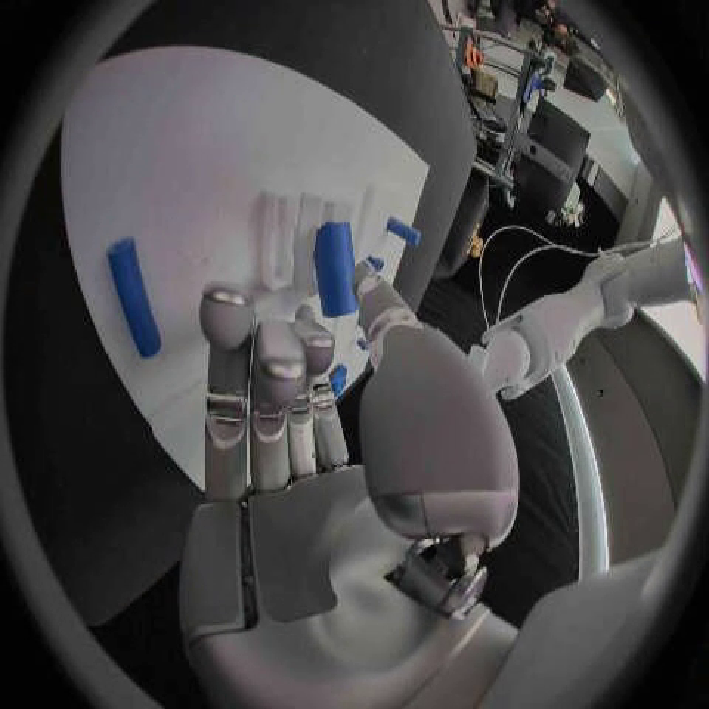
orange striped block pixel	not in view
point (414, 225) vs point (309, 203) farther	point (414, 225)
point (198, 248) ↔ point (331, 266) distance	9 cm
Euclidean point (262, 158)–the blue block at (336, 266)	8 cm
